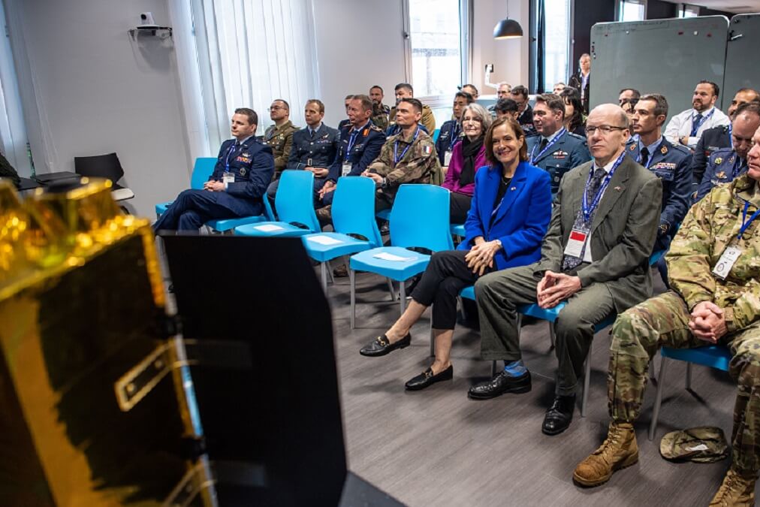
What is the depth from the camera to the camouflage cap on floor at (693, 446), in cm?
220.9
